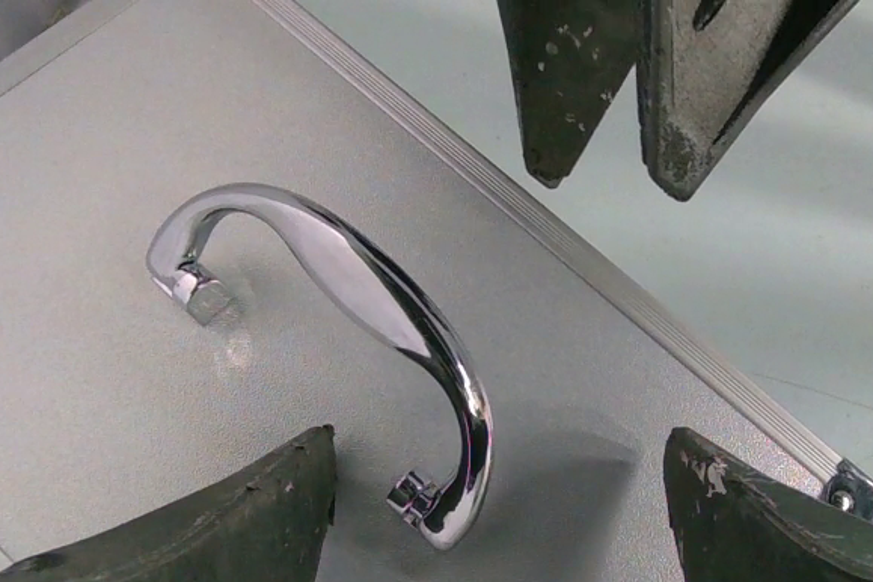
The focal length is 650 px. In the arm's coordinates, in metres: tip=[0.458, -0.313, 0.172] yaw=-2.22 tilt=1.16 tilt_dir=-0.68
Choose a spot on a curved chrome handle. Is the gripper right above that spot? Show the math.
Curved chrome handle: at (365, 282)
Where the gripper would land: (496, 449)
Offset right in the image ≈ -0.027 m
Offset up in the image ≈ 0.026 m
Image right, in the arm's axes = (cos(yaw), sin(yaw)) = (cos(-2.22), sin(-2.22)) = (-0.605, -0.797)
Image up, in the arm's axes = (-sin(yaw), cos(yaw)) = (0.797, -0.605)
Move = offset right * image right + offset up * image up = -0.027 * (-0.605, -0.797) + 0.026 * (0.797, -0.605) = (0.037, 0.006) m
Goal = tip + move = (0.458, -0.313) + (0.037, 0.006) = (0.495, -0.307) m
Length of the move = sqrt(0.037^2 + 0.006^2) = 0.037 m
Lined up (within 0.02 m)? 0.037 >= 0.02, so no
